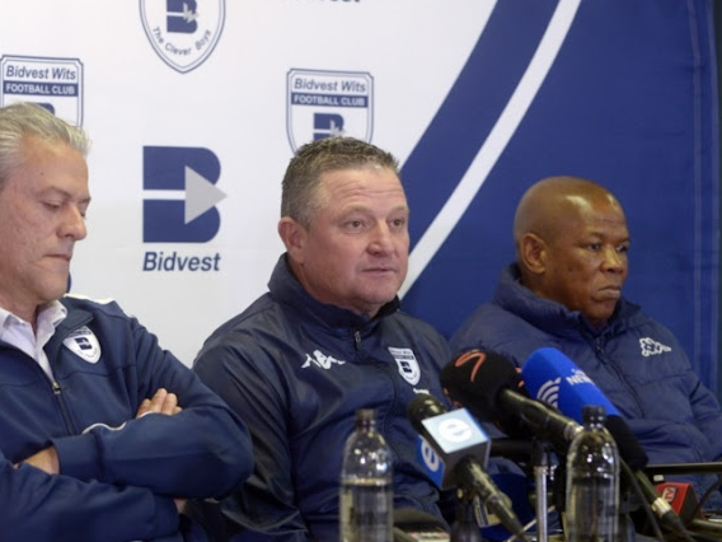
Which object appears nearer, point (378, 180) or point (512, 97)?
point (378, 180)

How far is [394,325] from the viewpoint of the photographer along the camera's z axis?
7245 mm

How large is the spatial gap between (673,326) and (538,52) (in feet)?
3.72

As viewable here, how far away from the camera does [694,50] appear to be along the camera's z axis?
955 centimetres

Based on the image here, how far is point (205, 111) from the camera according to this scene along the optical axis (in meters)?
7.88

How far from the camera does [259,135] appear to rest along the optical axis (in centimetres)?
803

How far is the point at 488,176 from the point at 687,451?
1.30m

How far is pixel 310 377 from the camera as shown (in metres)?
6.69

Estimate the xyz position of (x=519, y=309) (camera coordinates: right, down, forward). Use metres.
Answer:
(0.49, 0.12, 8.19)

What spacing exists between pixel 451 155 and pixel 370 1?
1.94 feet

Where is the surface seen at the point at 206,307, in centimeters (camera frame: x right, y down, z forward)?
(-46, 11, 785)

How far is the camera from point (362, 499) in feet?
14.2

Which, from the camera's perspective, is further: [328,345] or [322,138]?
[322,138]

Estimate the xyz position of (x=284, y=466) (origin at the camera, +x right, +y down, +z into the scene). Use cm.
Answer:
(-19, 48, 650)

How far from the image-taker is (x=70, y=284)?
751 centimetres

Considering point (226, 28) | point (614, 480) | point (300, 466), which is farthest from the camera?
point (226, 28)

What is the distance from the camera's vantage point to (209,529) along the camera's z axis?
254 inches

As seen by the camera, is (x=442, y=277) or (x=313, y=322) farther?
(x=442, y=277)

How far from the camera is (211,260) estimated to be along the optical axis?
7853 mm

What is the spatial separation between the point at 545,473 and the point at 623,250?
4.09 meters

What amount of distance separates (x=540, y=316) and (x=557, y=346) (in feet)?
0.36

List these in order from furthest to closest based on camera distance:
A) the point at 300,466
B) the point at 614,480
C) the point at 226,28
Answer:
1. the point at 226,28
2. the point at 300,466
3. the point at 614,480

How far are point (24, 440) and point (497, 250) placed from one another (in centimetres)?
354
